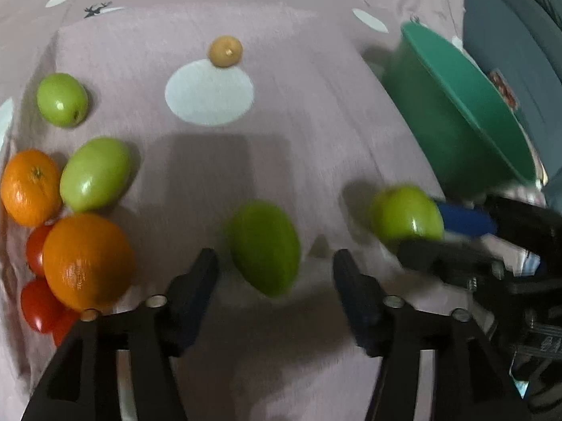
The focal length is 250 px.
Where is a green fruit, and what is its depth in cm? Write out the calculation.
Pixel: (264, 240)
Edges: (244, 205), (286, 290)
Span in the image = √((286 − 244)² + (290 − 205)²) = 95 px
Real span ≈ 4.3 cm
Distance from the camera = focal length × real span ÷ span in the image = 250 × 4.3 ÷ 95 = 11.3 cm
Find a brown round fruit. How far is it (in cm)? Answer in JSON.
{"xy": [226, 49], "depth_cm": 16.7}
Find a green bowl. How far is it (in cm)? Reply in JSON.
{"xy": [471, 137], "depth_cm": 12.4}
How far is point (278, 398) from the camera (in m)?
0.096
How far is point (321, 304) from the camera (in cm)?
12.6
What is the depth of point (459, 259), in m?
0.081
